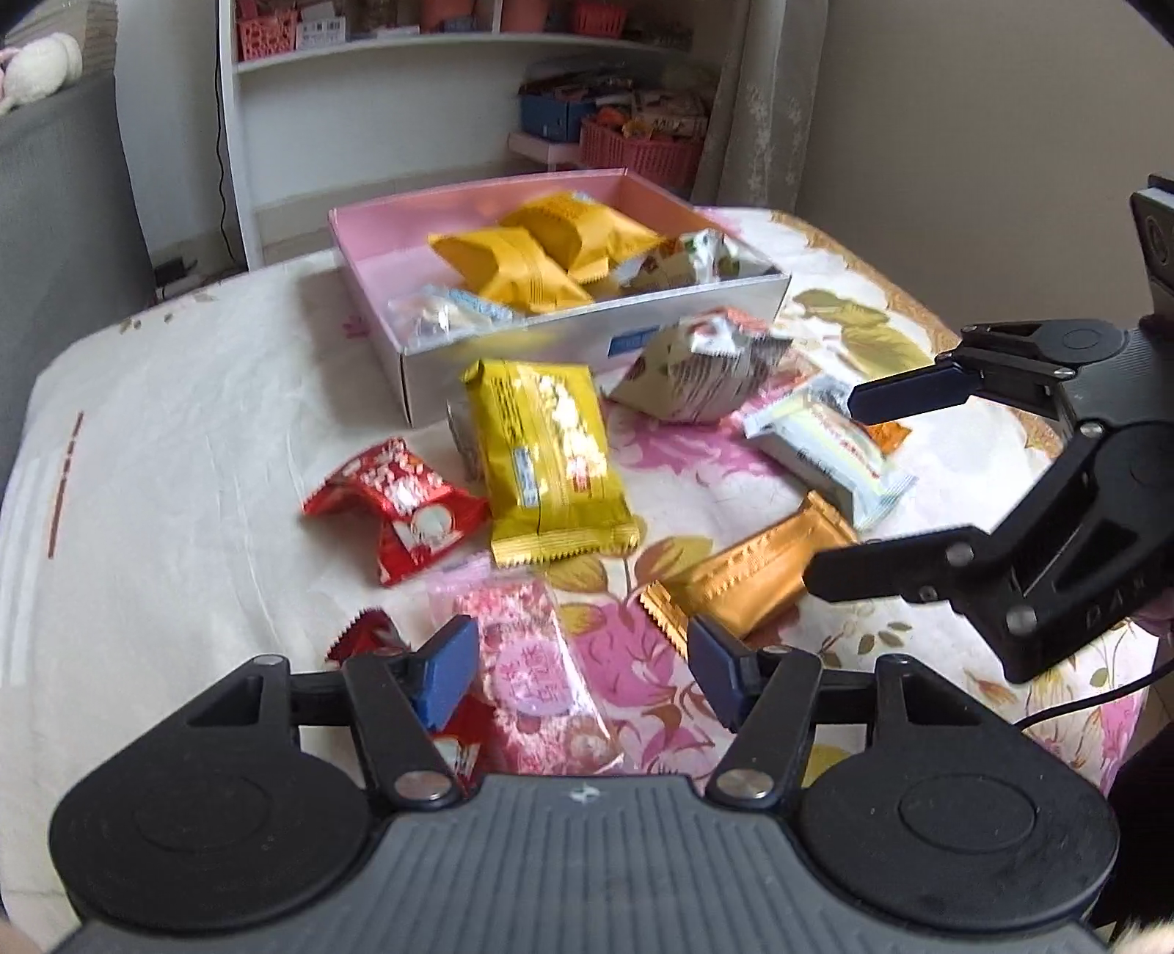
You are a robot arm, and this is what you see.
Edge to edge, the yellow pack at [556, 492] spans 0.051 metres.
distance from the pink box at [381, 236] to the red pack at [430, 514] is roughly 0.260 metres
Seen from the camera, the pink snack bar at [548, 723] lies at a depth of 0.153 metres.
The distance between the lens and the yellow pack at [556, 492] is 0.208 metres.
